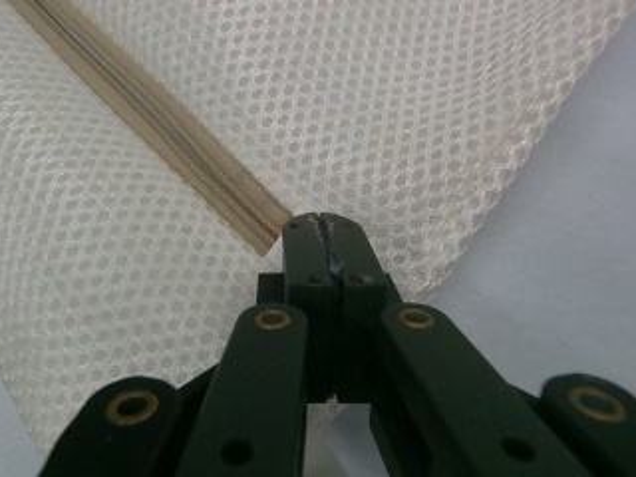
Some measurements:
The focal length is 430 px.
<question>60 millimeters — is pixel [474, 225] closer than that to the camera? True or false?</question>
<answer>False</answer>
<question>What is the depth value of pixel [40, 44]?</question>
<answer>Somewhere near 143 millimeters.</answer>
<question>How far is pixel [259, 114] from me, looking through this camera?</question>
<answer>Looks like 111 millimeters.</answer>
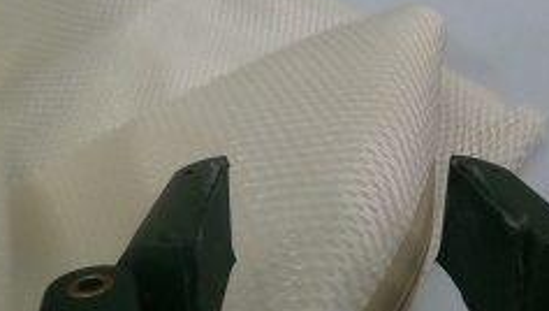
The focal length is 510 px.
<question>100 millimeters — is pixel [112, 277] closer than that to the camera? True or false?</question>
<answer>True</answer>
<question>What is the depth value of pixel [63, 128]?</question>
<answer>Somewhere near 245 millimeters.</answer>
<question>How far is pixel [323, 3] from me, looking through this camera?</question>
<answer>Looks like 269 millimeters.</answer>
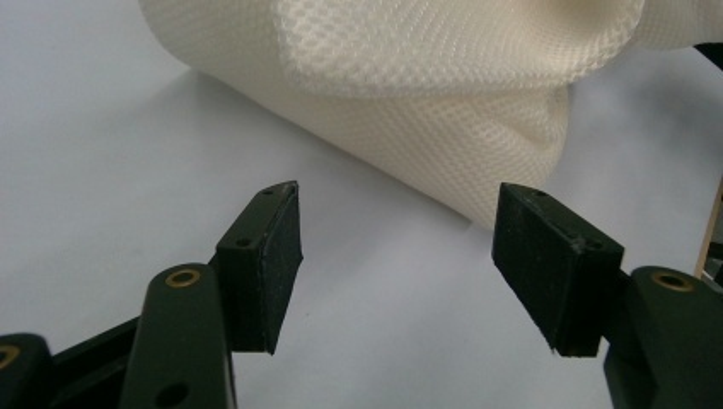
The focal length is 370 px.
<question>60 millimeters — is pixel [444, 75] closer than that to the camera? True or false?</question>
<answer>False</answer>
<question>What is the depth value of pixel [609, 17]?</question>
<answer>Somewhere near 180 millimeters.</answer>
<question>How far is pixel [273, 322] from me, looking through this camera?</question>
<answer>Looks like 81 millimeters.</answer>
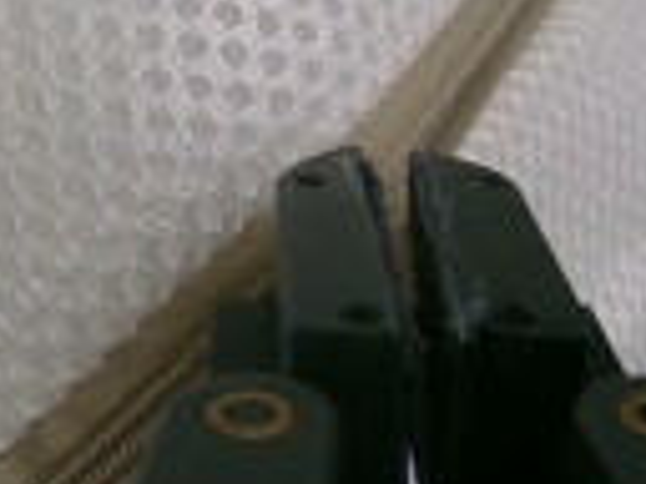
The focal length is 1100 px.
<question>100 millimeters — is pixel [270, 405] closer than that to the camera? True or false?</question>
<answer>True</answer>
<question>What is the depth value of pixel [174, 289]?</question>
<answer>Somewhere near 132 millimeters.</answer>
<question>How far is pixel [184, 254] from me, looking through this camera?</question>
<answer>Looks like 133 millimeters.</answer>
